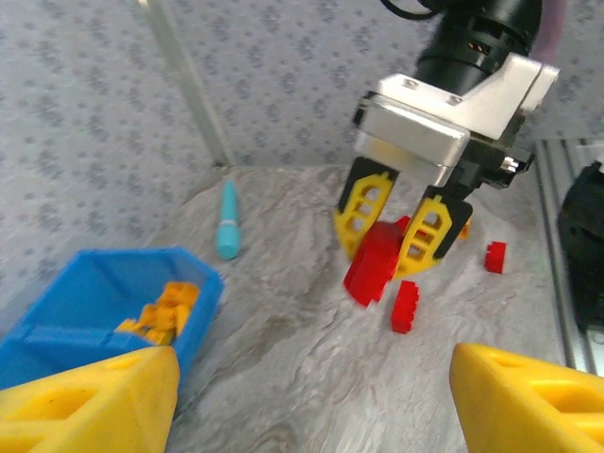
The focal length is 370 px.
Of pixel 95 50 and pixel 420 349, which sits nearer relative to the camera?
pixel 420 349

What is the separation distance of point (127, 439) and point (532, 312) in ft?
1.658

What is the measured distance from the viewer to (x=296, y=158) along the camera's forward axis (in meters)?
0.928

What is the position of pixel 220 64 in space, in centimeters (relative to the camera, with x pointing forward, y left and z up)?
(81.3, 19.0, 35.9)

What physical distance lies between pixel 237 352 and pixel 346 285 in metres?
0.353

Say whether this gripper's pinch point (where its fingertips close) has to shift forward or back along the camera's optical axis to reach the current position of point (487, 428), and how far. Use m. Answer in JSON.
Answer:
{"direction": "back", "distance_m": 0.018}

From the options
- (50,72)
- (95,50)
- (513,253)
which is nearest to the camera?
(513,253)

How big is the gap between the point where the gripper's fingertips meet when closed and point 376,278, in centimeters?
12.1

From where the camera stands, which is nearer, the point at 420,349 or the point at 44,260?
the point at 420,349

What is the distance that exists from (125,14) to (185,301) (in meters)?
0.582

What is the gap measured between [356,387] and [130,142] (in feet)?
2.067

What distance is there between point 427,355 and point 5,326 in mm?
607

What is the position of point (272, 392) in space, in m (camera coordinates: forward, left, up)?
(0.464, 0.043, -0.208)

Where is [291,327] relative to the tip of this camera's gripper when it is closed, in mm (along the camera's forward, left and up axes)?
(436, 23, -108)

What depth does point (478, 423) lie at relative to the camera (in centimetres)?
7.8

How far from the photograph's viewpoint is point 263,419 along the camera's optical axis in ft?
1.448

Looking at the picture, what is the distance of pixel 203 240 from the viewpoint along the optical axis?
2.392ft

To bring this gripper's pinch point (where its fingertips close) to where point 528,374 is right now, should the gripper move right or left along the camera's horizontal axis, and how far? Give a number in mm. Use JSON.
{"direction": "right", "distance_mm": 42}

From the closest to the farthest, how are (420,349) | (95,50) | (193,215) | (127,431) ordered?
(127,431)
(420,349)
(95,50)
(193,215)

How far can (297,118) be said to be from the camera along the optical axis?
0.847 meters

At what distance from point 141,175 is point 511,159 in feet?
2.420

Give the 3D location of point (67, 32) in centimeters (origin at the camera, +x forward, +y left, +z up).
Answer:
(62.0, 40.5, 33.0)

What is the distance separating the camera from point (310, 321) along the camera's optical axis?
1.733 feet

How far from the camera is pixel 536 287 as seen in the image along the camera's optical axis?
48.3 centimetres

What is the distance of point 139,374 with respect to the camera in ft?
0.245

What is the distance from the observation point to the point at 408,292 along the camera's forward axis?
0.488 meters

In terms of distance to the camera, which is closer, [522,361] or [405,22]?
[522,361]
